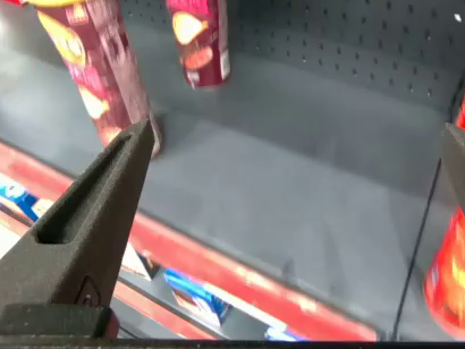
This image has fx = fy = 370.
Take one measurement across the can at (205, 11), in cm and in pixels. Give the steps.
True size: about 6.1 cm
Opposite edges: (172, 16), (226, 9)
Size in pixels = sqrt((226 - 172)^2 + (16 - 9)^2) = 54 px
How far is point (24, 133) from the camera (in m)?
0.47
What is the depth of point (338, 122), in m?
0.47
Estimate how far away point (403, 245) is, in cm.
36.3
